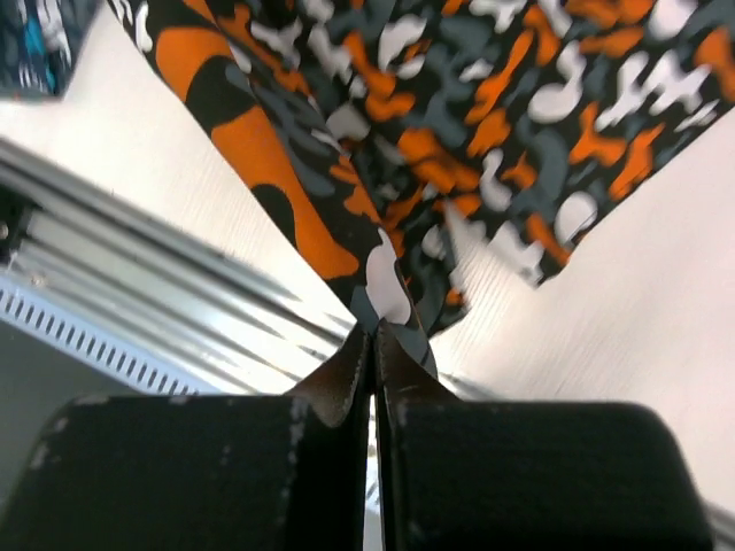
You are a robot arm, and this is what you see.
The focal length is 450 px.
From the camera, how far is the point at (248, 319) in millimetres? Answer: 414 millimeters.
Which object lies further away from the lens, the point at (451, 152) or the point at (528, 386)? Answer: The point at (528, 386).
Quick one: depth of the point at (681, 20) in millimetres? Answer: 342 millimeters.
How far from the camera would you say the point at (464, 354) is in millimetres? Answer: 419 millimeters.
